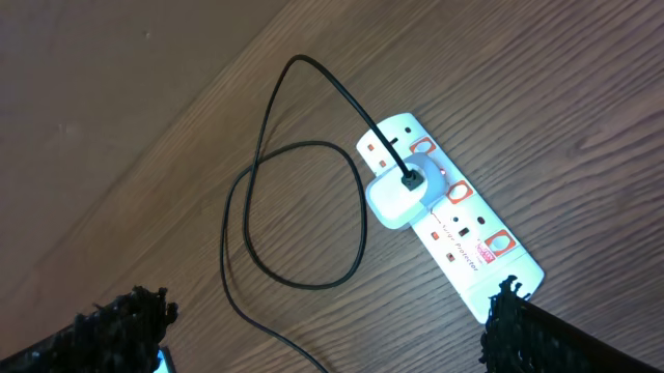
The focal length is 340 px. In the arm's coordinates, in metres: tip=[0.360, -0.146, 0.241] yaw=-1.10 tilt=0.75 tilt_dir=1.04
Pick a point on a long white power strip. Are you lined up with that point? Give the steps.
Long white power strip: pixel (478, 252)
Where the gripper would land if lowered vertically: (446, 269)
Error right in the picture ≈ 0.027 m
Error up in the picture ≈ 0.014 m
Picture right, in the arm's axes = (cos(yaw), sin(yaw)) = (cos(-1.10), sin(-1.10)) = (0.454, -0.891)
Picture up, in the arm's axes = (-sin(yaw), cos(yaw)) = (0.891, 0.454)
Move = error right * picture right + error up * picture up = 0.027 * (0.454, -0.891) + 0.014 * (0.891, 0.454) = (0.025, -0.018) m
Target = tip + move = (0.360, -0.146) + (0.025, -0.018) = (0.385, -0.164) m
Length of the move = sqrt(0.025^2 + (-0.018)^2) = 0.031 m
Lined up (within 0.02 m)? 0.031 >= 0.02, so no
